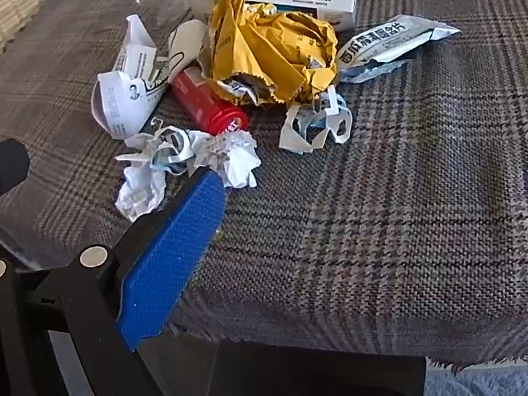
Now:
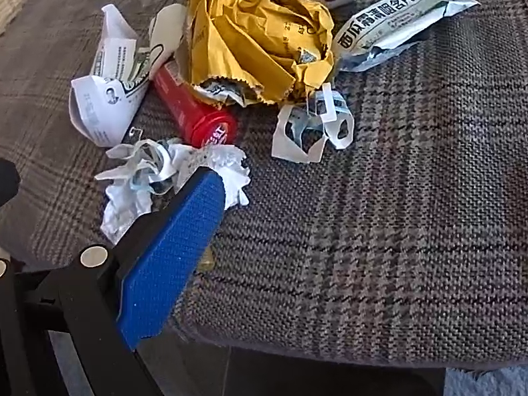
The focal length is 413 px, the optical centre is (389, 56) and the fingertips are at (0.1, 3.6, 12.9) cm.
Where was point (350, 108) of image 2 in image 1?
[350, 109]
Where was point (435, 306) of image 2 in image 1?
[418, 268]
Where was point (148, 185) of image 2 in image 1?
[166, 166]
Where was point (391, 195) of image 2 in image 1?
[382, 180]
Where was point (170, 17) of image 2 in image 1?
[190, 31]
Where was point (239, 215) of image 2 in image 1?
[247, 195]
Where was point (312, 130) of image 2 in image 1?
[314, 127]
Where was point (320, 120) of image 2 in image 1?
[324, 115]
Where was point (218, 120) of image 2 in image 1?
[233, 114]
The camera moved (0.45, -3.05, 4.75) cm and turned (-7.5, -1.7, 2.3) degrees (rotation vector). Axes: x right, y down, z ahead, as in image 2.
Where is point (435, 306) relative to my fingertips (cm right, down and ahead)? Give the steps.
Same point in image 1: (418, 268)
Lens distortion: too large to triangulate
Depth by eye: about 16.9 cm
Right of the camera: about 2.2 cm
Down from the camera: about 11.8 cm
From the fingertips = (right, down, depth) - fingertips = (2.2, 11.8, 16.9) - (0.1, 3.6, 12.9) = (2.1, 8.2, 4.0) cm
Is that point where the fingertips would close? no
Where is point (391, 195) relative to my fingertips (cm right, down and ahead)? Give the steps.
Same point in image 1: (382, 180)
Lens distortion: small
With the camera's turn undone = (382, 180) rotated by (7.5, 1.7, -2.3) degrees = (398, 123)
Shift in y = 123 - 195 = -72 px
Pixels from centre = 123 - 56 = 67 px
Depth = (focal length * move down - pixels from centre * move ahead) / shift = (413 * (-3.05) - 67 * 4.75) / (-72) = (-1259.65 - 318.25) / (-72) = -1577.9 / (-72) = 21.9 cm
Right of the camera: about 0.1 cm
Down from the camera: about 7.7 cm
From the fingertips = (right, down, depth) - fingertips = (0.1, 7.7, 21.9) - (0.1, 3.6, 12.9) = (0.0, 4.1, 9.0) cm
Is that point where the fingertips would close? no
